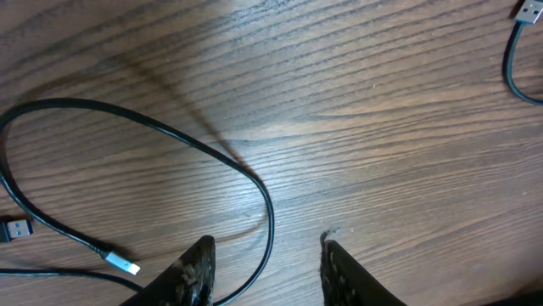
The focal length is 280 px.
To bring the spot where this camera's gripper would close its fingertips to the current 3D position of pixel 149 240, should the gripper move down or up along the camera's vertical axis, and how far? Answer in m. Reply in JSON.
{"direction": "down", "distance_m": 0.040}

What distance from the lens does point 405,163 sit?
0.24 m

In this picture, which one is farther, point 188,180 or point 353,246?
point 353,246

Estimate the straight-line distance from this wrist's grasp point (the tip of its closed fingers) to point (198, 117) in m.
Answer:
0.12

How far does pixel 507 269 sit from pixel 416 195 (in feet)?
0.79

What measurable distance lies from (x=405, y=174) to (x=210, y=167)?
0.563 ft

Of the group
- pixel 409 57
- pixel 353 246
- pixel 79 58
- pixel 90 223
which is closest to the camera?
pixel 79 58

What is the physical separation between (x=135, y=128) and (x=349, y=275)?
0.17 metres

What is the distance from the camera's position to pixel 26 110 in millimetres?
163

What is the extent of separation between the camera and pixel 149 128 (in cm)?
18.4

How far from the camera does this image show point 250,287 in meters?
0.29

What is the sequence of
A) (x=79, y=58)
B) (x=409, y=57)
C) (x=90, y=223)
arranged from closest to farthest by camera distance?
(x=79, y=58)
(x=409, y=57)
(x=90, y=223)

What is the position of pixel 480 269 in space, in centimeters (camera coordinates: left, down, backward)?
(-27.5, 15.3, -35.9)

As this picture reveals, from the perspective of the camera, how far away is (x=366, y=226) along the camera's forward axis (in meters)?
0.28

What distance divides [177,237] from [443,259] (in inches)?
12.18

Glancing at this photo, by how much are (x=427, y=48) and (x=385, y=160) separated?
9.2 cm

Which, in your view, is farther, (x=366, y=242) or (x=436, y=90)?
(x=366, y=242)

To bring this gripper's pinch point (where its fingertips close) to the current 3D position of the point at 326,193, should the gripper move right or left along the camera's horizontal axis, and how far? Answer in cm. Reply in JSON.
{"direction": "right", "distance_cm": 4.8}

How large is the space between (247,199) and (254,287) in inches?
4.75

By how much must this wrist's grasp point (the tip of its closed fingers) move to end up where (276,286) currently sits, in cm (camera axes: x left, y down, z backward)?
(-0.5, 10.9, -20.1)

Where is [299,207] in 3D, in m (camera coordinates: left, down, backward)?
(-0.024, 0.048, -0.245)

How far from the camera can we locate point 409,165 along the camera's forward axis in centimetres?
24.4

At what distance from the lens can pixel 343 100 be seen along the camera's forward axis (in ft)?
0.66

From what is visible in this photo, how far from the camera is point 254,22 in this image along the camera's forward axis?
164mm

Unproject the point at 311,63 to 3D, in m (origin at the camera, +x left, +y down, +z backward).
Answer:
(-0.026, -0.060, -0.182)

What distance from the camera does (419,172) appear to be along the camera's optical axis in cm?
25.0

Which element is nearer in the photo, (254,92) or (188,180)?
(254,92)
